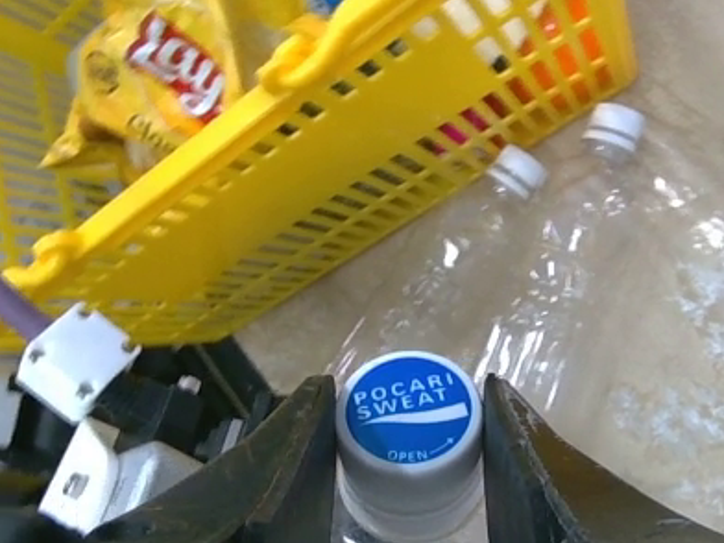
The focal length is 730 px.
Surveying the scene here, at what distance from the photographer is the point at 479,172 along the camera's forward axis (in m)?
0.484

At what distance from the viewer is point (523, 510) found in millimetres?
78

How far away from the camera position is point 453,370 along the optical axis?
0.135 meters

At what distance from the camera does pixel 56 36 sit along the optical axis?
0.607 meters

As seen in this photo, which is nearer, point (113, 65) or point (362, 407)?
point (362, 407)

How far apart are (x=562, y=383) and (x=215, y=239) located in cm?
22.8

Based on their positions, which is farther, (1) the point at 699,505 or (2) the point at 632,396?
(2) the point at 632,396

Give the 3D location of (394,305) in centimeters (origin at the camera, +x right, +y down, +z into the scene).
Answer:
(2.4, 2.5, 51.8)

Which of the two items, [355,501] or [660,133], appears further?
[660,133]

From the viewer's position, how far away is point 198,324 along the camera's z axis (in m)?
0.543

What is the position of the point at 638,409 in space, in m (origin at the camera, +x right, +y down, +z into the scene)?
(0.165, 0.082, 0.419)

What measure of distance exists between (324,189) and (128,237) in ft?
0.370

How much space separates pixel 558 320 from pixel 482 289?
56mm

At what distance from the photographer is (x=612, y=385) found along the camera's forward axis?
0.430 m

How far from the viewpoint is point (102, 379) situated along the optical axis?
0.542ft

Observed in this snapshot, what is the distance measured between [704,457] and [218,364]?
1.231ft

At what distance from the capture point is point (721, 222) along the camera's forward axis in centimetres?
41.2

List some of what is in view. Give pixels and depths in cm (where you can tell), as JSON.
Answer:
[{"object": "basket", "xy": [422, 30]}, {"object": "blue cap", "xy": [407, 420], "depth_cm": 12.8}]
